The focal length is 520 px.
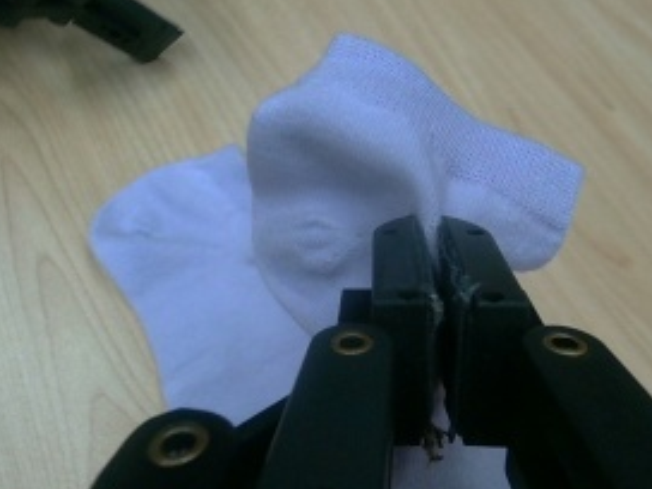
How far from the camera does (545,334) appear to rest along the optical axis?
0.070 metres

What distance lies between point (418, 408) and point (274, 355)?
0.130 metres

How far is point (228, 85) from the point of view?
25.7cm

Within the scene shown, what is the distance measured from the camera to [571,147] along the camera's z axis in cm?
26.2

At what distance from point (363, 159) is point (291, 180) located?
0.070 ft

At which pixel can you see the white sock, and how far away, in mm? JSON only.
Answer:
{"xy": [348, 192], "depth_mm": 114}

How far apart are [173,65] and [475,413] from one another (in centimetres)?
23.3

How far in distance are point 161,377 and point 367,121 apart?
13.7cm

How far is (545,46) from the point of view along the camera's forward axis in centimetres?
29.1

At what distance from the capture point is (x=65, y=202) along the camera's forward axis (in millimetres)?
223

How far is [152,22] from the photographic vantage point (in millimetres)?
237

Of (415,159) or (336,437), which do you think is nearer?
(336,437)

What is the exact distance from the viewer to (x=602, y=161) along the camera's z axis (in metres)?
0.260

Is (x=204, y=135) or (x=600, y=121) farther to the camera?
(x=600, y=121)

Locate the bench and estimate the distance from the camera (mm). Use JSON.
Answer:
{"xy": [648, 97], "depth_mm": 283}

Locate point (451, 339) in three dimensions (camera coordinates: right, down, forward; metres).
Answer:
(0.020, 0.015, 0.081)

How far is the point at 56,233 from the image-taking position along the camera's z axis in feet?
0.712

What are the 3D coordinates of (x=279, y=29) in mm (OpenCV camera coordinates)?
(-24, -113, 275)

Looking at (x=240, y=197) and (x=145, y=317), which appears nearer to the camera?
(x=145, y=317)
